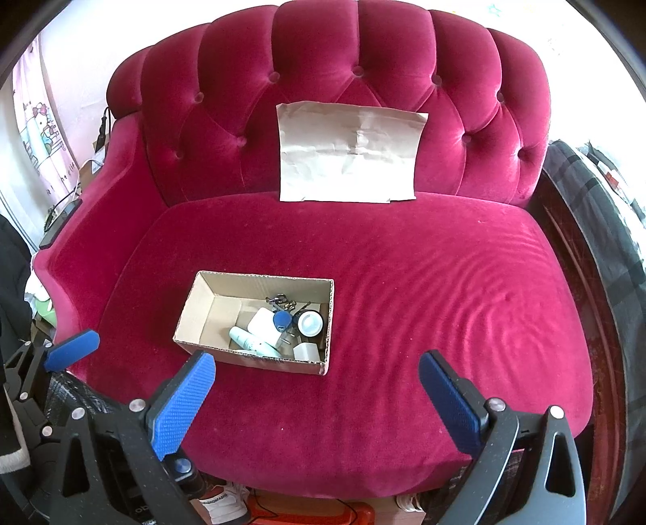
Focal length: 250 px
Operator: Which has the lower depth value, pixel [508, 198] or pixel [278, 78]?
Robot: pixel [278, 78]
Operator: Need depth of pixel [269, 241] from the camera.
Robot: 475 millimetres
Operator: So how far away from us is pixel [243, 324] in this picture?
Robot: 379 millimetres
Operator: For this image, determine the depth of pixel [158, 217].
Robot: 581 millimetres
